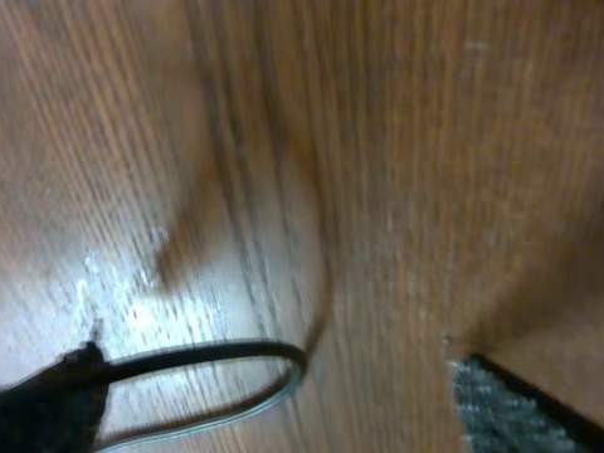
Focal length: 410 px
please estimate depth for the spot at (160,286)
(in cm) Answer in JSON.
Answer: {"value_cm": 10.3}
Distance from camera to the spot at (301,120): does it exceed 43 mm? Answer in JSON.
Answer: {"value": true}
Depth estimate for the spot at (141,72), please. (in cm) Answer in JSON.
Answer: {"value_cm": 7.8}
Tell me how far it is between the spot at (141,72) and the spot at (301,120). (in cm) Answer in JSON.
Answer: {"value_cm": 3.2}
